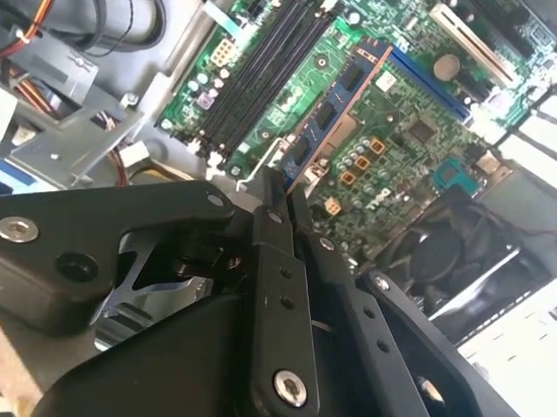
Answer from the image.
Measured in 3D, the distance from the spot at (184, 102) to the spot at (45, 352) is 29 cm.
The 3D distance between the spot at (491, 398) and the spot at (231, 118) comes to 28 cm.
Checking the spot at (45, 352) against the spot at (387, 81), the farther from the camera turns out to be the spot at (387, 81).
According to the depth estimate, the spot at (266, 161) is 35 cm from the camera.
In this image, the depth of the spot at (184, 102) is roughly 33 cm.
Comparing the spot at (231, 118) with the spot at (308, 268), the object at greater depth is the spot at (231, 118).
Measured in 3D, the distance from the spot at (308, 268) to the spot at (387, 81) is 26 cm.
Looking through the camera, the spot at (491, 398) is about 9 cm away.
